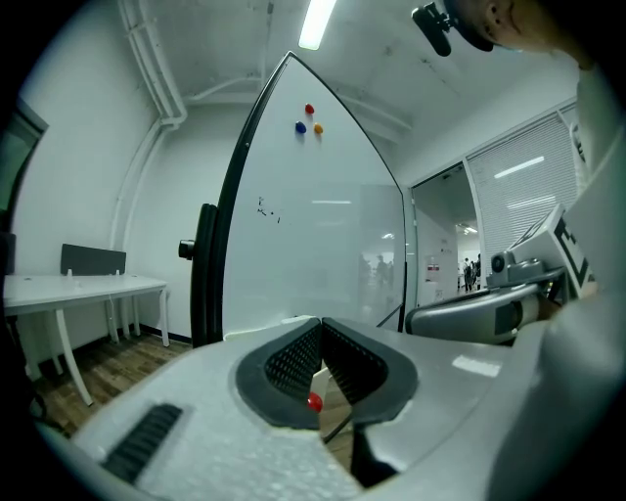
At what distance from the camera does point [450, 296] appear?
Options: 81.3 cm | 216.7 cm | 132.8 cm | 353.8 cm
216.7 cm
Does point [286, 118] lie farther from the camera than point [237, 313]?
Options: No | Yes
Yes
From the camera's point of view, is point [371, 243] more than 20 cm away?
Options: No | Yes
Yes
